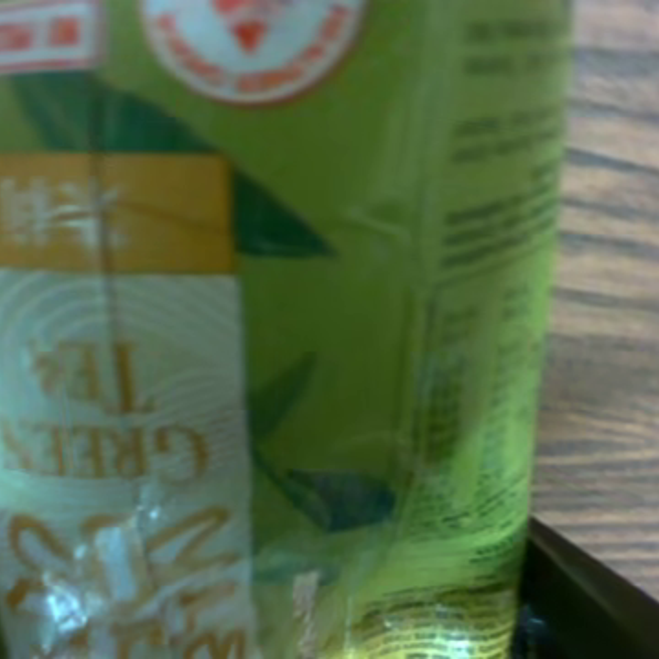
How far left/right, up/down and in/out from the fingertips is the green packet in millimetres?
left: 5 mm, up: 60 mm, back: 15 mm
